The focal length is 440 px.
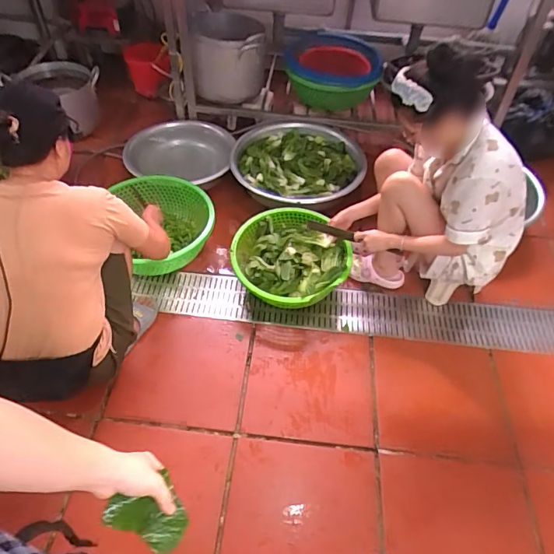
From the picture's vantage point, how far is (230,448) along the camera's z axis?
1.27 m

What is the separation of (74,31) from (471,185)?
1992 millimetres

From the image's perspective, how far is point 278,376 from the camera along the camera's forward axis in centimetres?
142.9

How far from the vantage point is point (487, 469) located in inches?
48.55

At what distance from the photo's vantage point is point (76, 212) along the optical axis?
106.5cm

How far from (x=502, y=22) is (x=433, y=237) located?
1379 mm

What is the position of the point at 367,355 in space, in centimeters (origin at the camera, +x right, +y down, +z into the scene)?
(30.2, 26.3, 148.0)

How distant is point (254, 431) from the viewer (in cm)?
130.2

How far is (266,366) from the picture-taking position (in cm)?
144.6

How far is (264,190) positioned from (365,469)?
3.569ft

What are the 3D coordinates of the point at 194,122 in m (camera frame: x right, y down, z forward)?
(-0.378, -0.705, 2.029)

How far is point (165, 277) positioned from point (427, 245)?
0.93 metres

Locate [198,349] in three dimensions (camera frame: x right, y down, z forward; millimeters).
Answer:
(-268, 247, 1507)

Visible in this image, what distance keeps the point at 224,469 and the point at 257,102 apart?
166.4cm

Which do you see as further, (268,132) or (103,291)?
(268,132)

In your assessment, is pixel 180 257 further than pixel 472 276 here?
Yes

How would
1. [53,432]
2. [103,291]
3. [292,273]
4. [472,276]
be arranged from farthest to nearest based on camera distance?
1. [292,273]
2. [472,276]
3. [103,291]
4. [53,432]

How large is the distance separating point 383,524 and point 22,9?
249.9 cm

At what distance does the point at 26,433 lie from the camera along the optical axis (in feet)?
1.30

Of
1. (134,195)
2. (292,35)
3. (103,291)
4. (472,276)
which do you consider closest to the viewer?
(103,291)

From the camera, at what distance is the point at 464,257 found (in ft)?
4.36

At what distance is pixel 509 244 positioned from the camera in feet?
4.22

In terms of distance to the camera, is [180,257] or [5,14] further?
[5,14]
